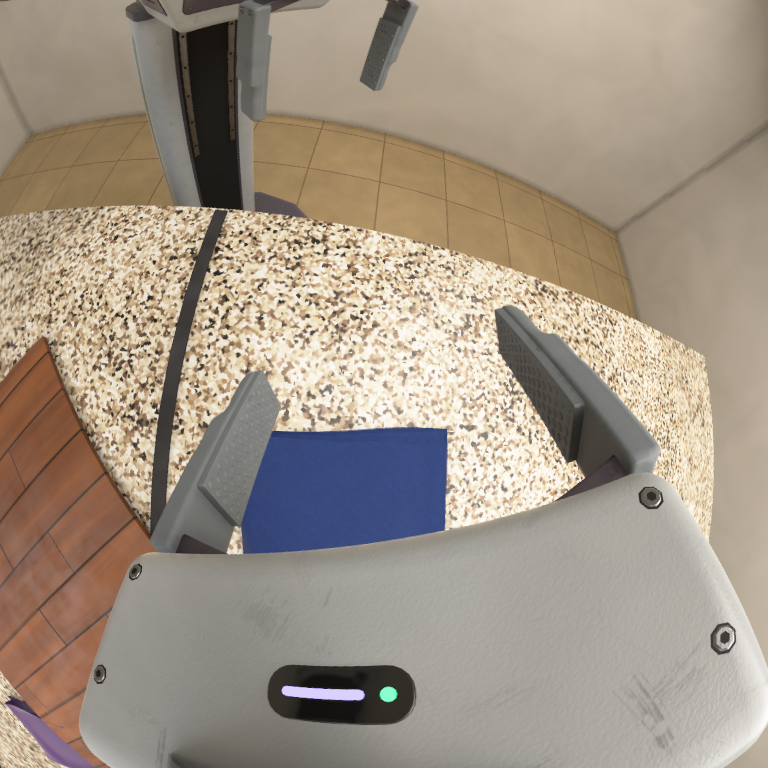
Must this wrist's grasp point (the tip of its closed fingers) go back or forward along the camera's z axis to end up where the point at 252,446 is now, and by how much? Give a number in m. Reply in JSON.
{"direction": "back", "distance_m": 0.024}

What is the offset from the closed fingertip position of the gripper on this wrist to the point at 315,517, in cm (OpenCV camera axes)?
(-6.0, 13.1, 13.8)

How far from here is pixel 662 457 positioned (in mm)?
447

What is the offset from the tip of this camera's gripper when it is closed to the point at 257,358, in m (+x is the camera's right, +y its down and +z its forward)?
(-0.117, -0.014, 0.156)

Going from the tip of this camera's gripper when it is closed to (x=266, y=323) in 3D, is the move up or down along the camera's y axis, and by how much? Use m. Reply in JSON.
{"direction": "up", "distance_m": 0.049}

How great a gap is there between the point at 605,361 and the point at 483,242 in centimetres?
112.8

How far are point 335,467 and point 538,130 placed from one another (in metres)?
1.821

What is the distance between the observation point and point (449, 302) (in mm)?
372

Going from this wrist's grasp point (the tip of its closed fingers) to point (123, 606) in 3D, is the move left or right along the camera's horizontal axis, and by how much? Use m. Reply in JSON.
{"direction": "left", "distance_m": 0.049}

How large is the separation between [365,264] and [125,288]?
0.268 meters

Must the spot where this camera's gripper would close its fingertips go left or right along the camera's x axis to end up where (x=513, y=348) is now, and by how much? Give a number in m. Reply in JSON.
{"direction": "right", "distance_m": 0.050}

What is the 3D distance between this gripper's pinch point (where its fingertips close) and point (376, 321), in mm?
204

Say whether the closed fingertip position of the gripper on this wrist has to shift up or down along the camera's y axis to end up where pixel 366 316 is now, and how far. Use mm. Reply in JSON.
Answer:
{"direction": "up", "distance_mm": 59}

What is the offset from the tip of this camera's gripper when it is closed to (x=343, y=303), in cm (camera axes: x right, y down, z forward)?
(-4.0, -7.2, 19.1)

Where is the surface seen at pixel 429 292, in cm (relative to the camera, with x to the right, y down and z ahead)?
(5.1, -10.3, 36.8)

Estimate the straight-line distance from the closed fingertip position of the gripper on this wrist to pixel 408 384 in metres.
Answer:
0.194

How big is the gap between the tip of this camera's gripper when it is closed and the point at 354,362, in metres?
0.184

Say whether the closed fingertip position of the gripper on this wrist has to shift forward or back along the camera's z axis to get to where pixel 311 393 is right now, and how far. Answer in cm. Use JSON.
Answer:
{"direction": "forward", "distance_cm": 16.4}

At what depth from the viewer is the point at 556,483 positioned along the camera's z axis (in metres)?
0.367

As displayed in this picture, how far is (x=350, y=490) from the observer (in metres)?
0.297
